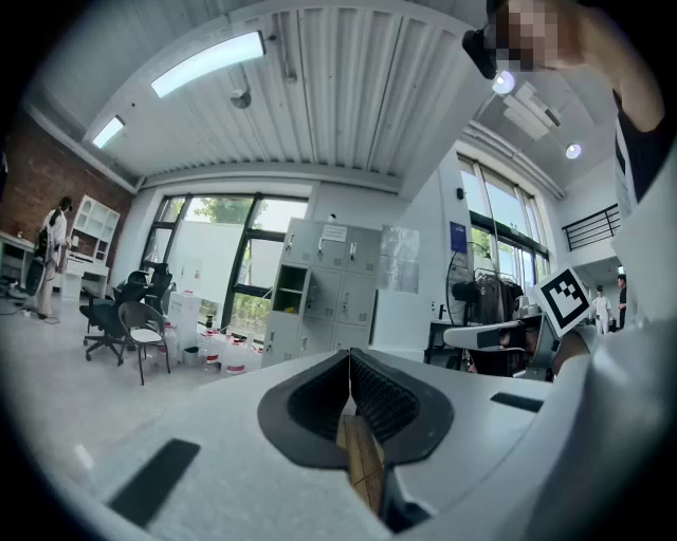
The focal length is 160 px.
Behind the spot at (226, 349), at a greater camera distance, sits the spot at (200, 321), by 53 centimeters.
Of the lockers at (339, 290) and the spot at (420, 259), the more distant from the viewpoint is the spot at (420, 259).
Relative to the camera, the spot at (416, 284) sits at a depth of 148 centimeters.
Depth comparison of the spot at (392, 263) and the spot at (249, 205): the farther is the spot at (249, 205).
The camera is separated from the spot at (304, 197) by 229 centimeters.
